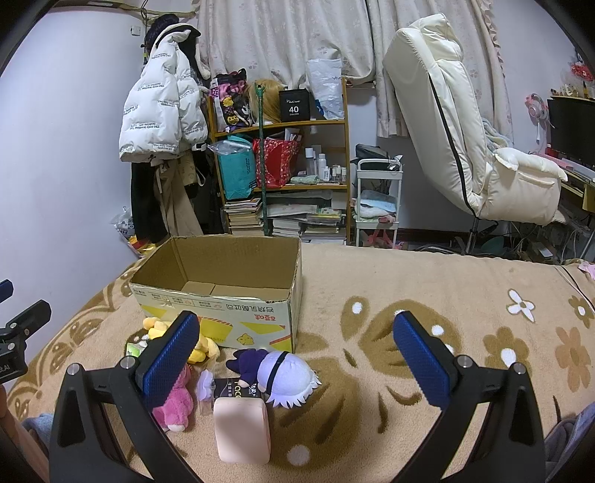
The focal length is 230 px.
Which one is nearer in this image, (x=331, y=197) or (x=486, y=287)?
(x=486, y=287)

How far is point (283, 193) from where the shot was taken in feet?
3.891

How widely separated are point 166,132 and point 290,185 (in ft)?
2.172

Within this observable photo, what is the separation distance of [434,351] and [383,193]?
117.6cm

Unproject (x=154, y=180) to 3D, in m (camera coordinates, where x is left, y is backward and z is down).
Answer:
(0.745, -1.005, -0.349)

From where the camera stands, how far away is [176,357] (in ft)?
0.248

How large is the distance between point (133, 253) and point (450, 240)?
6.822 ft

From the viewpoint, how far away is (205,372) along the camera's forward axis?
9.54 inches

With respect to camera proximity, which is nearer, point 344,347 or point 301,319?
point 344,347

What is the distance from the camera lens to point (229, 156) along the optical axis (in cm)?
102.9

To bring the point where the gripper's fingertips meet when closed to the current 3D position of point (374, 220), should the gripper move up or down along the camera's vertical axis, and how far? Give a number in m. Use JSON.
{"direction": "up", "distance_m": 0.153}

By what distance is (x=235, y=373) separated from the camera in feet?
0.902

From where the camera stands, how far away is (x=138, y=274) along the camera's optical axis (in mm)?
296

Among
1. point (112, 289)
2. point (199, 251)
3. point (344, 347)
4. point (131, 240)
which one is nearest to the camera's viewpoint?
point (344, 347)

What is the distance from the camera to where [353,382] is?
0.837 feet

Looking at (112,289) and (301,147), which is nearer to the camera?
(112,289)

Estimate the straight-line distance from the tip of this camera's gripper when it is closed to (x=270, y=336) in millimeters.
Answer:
177

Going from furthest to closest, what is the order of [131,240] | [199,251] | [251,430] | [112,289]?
1. [131,240]
2. [112,289]
3. [199,251]
4. [251,430]

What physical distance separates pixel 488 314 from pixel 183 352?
1.530 feet

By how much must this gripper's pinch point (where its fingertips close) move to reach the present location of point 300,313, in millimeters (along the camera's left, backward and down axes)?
(-6, -244, 75)

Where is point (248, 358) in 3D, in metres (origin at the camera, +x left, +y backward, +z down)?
(0.058, -0.255, 0.138)

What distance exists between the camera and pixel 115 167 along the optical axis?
0.980m

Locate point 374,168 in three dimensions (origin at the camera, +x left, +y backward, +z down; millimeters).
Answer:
(-327, -882, -325)

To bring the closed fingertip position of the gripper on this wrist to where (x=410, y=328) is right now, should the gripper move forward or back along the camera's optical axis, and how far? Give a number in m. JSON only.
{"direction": "back", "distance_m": 0.045}

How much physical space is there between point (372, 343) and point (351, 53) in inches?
50.82

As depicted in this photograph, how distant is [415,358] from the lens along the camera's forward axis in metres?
0.076

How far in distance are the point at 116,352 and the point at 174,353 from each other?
368mm
